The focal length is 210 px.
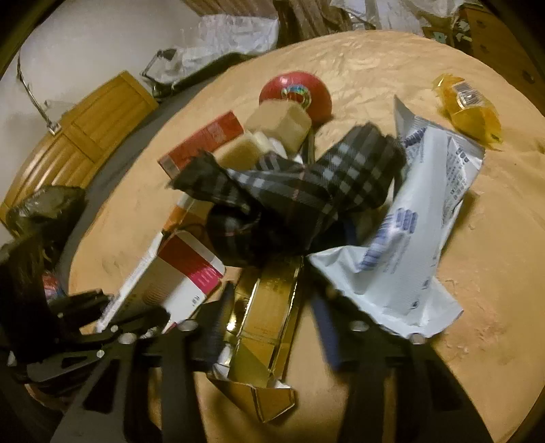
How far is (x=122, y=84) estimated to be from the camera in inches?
40.12

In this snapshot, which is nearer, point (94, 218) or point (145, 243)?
point (145, 243)

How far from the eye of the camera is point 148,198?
31.8 cm

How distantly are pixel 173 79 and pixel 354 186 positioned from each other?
1942mm

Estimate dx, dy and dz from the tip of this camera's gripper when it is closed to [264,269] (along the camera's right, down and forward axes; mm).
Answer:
(-5, -16, -19)

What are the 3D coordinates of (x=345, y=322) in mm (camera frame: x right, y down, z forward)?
(29, 36, 73)

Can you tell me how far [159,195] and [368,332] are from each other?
0.333 m

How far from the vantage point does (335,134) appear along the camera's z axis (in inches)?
7.98

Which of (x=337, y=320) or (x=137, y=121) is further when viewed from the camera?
(x=137, y=121)

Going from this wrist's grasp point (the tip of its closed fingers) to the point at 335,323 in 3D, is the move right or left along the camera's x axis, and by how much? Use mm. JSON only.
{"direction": "right", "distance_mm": 24}

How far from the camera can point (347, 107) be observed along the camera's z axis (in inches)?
9.04

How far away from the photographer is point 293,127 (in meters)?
0.152

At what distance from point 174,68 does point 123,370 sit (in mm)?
2078

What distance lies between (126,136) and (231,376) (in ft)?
5.592

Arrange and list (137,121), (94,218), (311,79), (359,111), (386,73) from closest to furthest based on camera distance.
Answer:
1. (311,79)
2. (359,111)
3. (386,73)
4. (94,218)
5. (137,121)

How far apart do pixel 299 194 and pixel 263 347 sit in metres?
0.075

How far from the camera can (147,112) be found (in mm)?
1280

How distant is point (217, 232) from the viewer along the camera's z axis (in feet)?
0.328

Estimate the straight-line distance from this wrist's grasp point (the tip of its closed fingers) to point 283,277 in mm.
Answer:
26

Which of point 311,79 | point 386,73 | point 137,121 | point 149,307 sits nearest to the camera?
point 149,307

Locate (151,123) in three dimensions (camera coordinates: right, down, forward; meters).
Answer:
(-0.687, -0.618, 0.933)

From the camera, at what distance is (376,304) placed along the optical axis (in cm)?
7.7

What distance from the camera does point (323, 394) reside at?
89mm

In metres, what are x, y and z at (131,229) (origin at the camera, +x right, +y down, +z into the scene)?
(-0.231, -0.003, 0.288)

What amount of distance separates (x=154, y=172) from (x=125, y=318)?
1.229ft

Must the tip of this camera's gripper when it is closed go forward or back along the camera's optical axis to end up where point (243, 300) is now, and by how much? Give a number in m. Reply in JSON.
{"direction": "back", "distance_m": 0.025}
